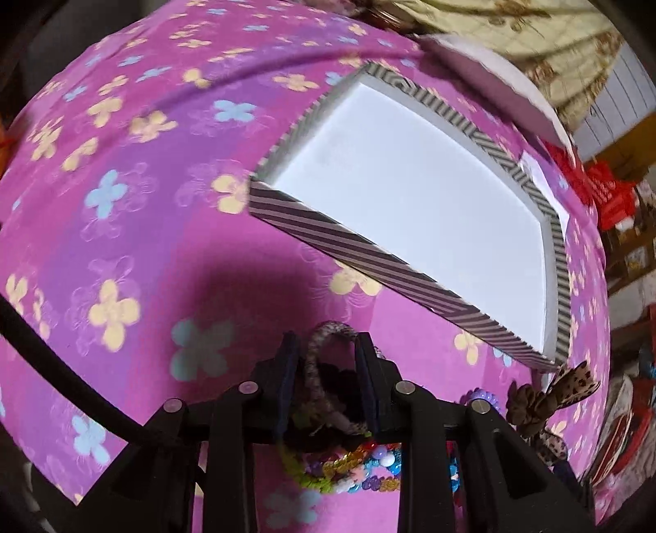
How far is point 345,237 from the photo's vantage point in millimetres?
129

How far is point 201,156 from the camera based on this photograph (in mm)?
154

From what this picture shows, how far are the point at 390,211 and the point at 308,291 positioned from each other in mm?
89

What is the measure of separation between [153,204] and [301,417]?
0.160 m

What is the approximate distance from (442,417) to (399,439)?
0.051ft

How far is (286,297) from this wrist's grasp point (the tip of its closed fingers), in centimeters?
3.6

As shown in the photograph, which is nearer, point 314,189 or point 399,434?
point 399,434

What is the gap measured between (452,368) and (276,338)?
12.9 cm

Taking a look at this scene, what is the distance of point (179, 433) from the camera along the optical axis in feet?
0.175

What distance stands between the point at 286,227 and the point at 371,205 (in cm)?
6.9

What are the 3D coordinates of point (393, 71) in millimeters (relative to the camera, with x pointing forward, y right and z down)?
(200, 71, -220)

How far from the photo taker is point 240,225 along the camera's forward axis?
14.9 centimetres

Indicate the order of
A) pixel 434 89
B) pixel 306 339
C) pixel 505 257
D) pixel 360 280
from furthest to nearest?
pixel 434 89 > pixel 505 257 > pixel 360 280 > pixel 306 339

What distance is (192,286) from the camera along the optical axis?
13.0cm

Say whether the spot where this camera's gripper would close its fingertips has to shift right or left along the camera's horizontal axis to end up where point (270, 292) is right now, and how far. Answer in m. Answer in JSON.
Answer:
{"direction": "left", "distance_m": 0.033}

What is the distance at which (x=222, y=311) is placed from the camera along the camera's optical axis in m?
0.132

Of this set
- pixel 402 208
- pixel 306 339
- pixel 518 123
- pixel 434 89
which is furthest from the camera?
pixel 518 123

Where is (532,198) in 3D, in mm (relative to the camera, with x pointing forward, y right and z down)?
(255, 286, -107)

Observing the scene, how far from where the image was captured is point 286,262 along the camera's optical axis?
0.151 metres

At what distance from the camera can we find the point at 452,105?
0.302m

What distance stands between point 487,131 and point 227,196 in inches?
16.73

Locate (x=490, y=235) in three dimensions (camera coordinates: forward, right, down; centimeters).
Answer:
(21.8, 16.7, -4.0)

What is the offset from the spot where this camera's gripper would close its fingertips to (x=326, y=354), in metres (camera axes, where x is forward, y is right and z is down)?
(0.011, -0.001, 0.011)

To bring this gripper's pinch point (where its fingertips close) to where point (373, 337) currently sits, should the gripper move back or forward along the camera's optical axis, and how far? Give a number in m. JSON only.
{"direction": "forward", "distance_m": 0.023}

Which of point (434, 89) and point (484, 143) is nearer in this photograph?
point (484, 143)

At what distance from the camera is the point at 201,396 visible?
0.375 feet

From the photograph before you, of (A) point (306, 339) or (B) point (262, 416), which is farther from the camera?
(A) point (306, 339)
